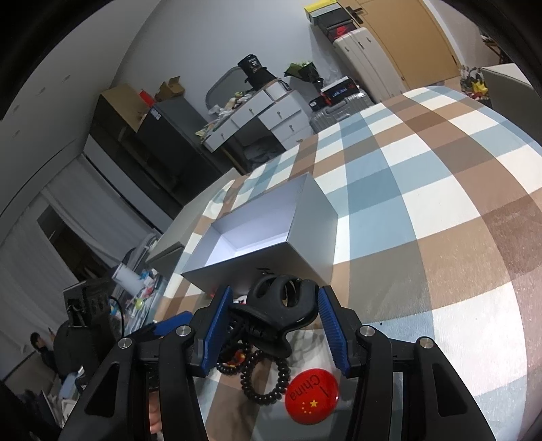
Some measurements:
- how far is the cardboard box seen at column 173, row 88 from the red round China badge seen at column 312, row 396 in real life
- About 104.2 inches.
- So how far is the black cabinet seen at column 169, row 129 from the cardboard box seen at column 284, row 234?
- About 82.3 inches.
